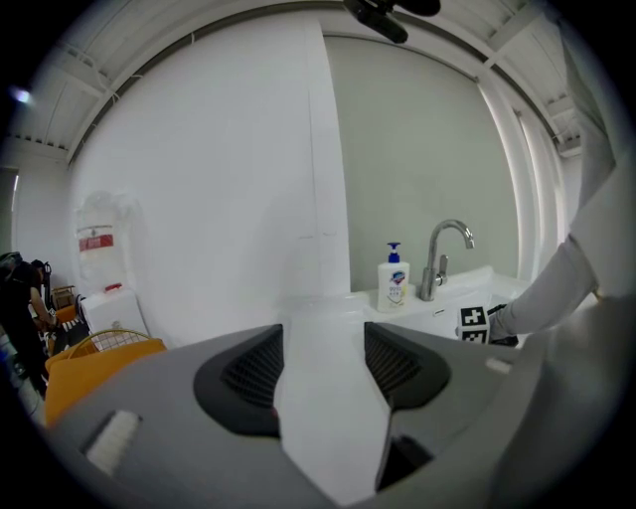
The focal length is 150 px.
> What's the distance to the surface at [325, 153] from the camera position? Round it.
42 cm
> Does the surface at [354, 263] lie farther from the camera than the surface at [331, 204]? (Y/N)
Y
> How far does the camera sit from the surface at [451, 318]? Round it.
38 cm
